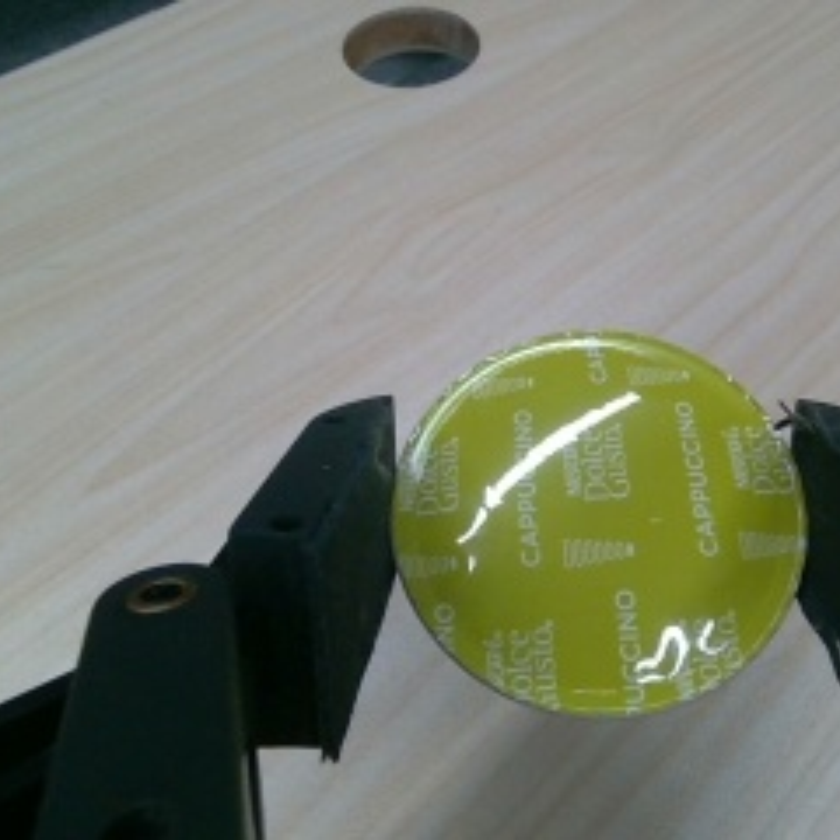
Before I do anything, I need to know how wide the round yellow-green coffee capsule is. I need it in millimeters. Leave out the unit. 44
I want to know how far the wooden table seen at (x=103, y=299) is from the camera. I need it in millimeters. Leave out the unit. 212
